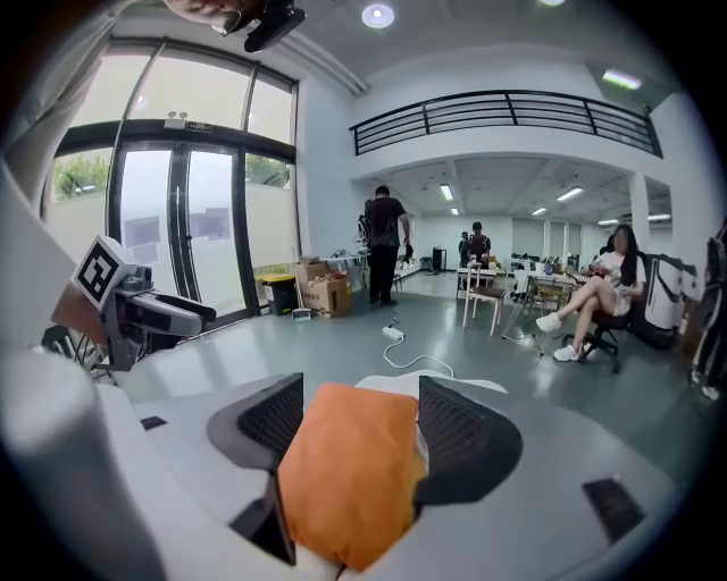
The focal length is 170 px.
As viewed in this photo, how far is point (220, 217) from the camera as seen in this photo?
5.725ft

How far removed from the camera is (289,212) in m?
2.588

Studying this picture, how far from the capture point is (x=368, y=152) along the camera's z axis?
9.245ft

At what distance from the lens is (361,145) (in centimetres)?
295.7

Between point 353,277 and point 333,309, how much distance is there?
4.654ft

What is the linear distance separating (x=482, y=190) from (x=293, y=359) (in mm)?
5617

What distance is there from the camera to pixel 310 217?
2.594m

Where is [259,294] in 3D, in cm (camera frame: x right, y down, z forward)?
(-150.8, 2.5, 236.7)

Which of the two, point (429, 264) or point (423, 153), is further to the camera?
point (429, 264)

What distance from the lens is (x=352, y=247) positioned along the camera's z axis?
3545mm

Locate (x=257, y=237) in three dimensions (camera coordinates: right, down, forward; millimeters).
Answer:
(-1500, -808, 2231)

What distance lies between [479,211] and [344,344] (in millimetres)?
7442

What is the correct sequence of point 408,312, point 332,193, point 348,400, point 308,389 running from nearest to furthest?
point 348,400, point 308,389, point 408,312, point 332,193

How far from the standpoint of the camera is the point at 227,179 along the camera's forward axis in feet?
5.553

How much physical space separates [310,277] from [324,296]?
39.0cm

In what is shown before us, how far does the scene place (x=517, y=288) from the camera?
117.75 inches

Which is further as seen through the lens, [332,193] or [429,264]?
[429,264]

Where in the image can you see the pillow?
[348,478]
